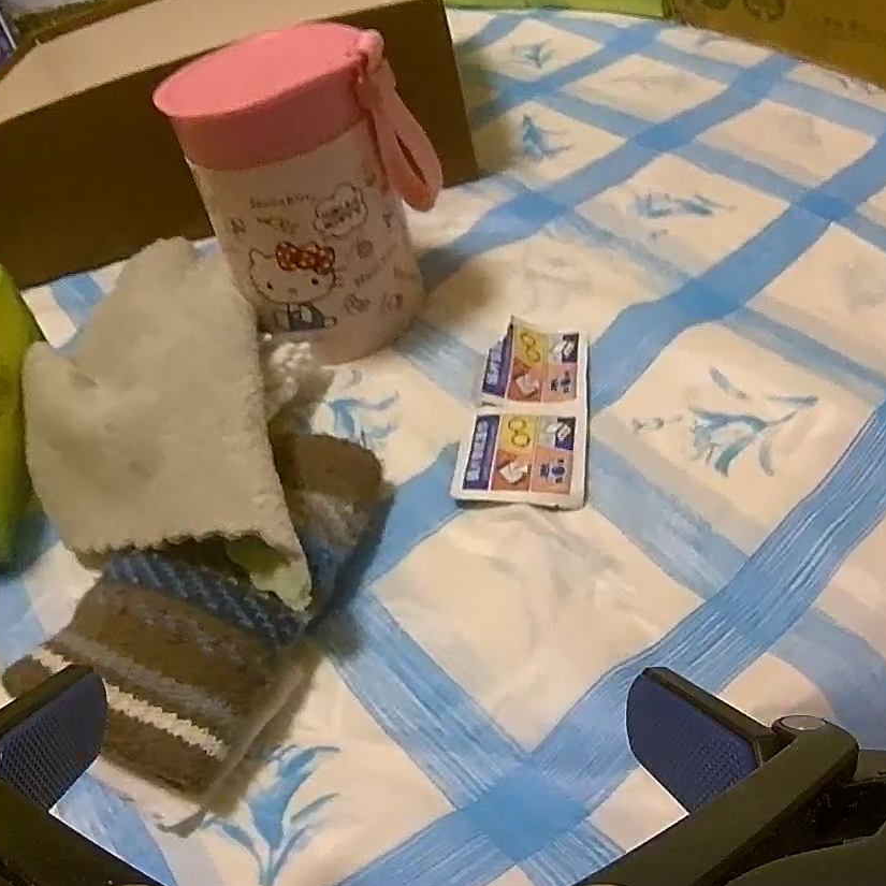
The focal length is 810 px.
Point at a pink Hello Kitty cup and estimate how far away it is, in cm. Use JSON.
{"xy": [305, 151], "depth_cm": 29.5}
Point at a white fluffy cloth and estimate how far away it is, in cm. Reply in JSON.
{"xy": [150, 448], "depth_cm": 29.6}
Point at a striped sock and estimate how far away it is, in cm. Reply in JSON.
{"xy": [186, 647], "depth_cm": 25.0}
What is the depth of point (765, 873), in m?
0.06
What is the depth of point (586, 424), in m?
0.31
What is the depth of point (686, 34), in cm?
51.5
